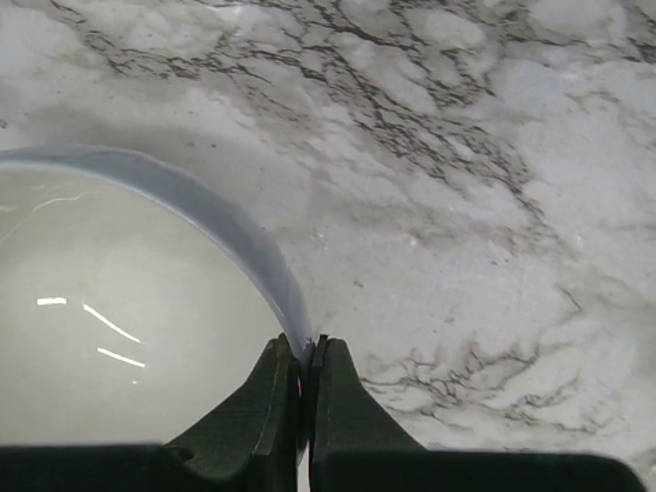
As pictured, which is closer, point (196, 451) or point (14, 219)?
point (196, 451)

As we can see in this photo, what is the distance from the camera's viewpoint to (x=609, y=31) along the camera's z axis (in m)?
0.181

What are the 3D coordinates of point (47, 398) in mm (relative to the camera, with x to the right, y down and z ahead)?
(-89, 48, 168)

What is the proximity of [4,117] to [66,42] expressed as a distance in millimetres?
34

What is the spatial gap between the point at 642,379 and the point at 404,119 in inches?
6.37

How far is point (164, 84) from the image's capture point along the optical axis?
0.593 feet

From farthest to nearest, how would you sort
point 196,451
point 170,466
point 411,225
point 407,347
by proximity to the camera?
point 407,347 > point 411,225 > point 196,451 > point 170,466

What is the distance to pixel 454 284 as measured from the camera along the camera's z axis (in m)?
0.213

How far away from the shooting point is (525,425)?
24.2 cm

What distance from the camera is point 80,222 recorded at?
0.500 ft

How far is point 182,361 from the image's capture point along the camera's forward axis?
6.96 inches

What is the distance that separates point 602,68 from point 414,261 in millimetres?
92

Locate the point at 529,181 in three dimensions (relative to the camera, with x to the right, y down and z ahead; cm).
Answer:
(7.4, -2.4, 19.9)

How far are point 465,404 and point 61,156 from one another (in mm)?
189

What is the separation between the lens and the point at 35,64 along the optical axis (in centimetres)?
17.7

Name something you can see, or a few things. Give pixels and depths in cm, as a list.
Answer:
- white bowl [68,317]: 16.9 cm

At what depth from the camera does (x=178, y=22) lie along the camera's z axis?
0.174 m

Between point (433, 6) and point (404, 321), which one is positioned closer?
point (433, 6)
